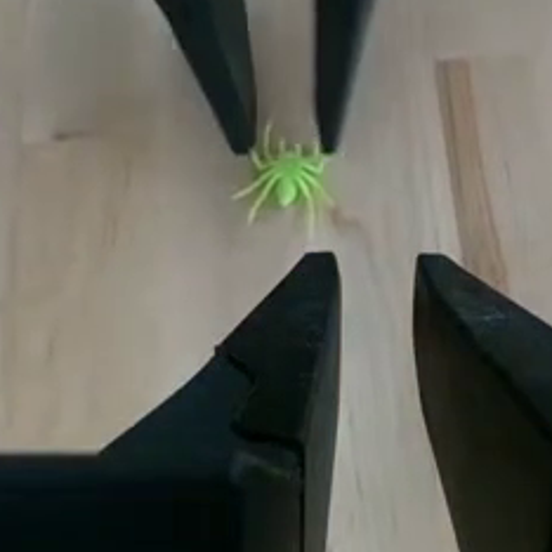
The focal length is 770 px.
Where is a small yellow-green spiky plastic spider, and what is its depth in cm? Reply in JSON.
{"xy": [288, 163], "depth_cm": 23.0}
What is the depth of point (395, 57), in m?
0.239
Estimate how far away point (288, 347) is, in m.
0.076
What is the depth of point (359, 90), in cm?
23.7
